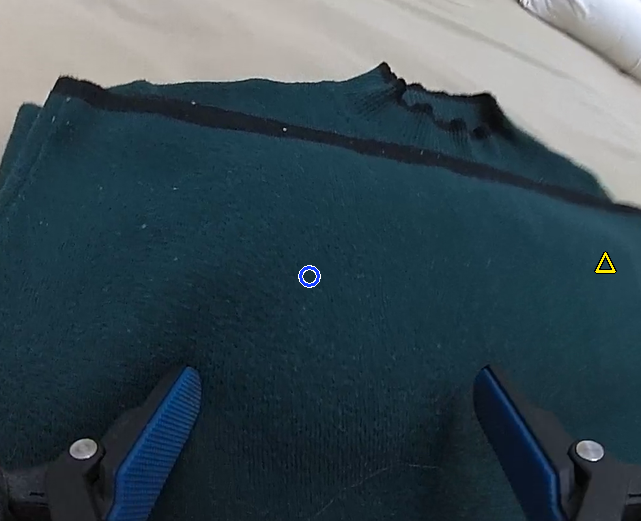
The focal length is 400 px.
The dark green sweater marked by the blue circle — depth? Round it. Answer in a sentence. The dark green sweater marked by the blue circle is at a depth of 6 inches.
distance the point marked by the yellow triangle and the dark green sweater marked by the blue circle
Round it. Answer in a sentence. The segment joining the point marked by the yellow triangle and the dark green sweater marked by the blue circle has a length of 8 inches.
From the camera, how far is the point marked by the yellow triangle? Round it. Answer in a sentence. The distance between the camera and the point marked by the yellow triangle comes out to 8 inches.
